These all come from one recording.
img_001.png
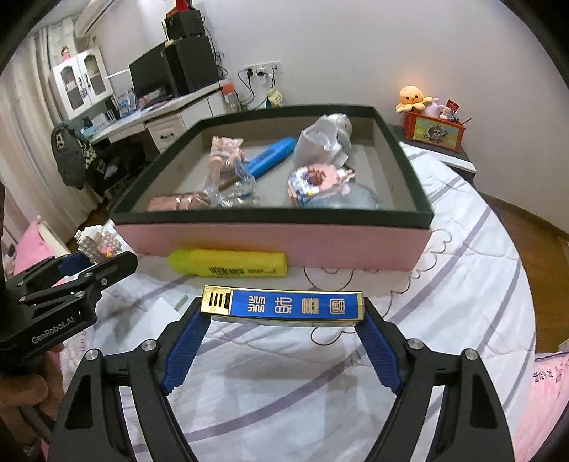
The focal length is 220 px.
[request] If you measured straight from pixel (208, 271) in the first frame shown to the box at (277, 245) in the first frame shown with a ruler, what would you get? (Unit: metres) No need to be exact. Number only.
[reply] 0.06
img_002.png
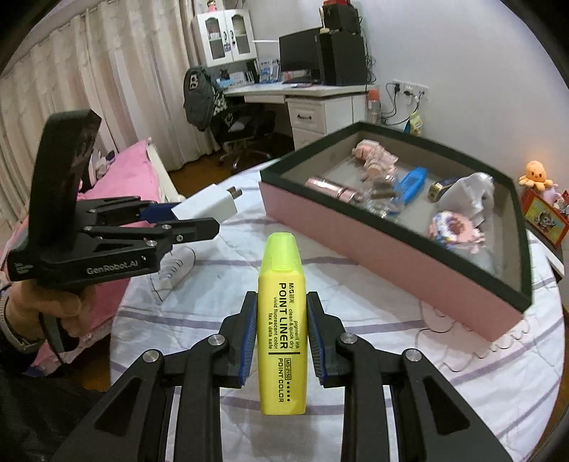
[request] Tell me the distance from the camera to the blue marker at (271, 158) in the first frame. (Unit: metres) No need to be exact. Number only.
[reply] 0.25
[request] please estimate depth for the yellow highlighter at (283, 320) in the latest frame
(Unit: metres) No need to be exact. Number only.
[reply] 0.10
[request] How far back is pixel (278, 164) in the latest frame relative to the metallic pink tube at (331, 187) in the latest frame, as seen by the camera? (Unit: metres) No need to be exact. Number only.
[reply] 0.04
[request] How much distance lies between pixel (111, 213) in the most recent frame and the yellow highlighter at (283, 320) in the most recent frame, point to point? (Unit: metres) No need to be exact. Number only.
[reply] 0.17
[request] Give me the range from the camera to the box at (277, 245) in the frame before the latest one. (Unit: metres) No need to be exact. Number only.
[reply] 0.15
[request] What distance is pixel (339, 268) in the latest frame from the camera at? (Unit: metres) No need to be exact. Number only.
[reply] 0.19
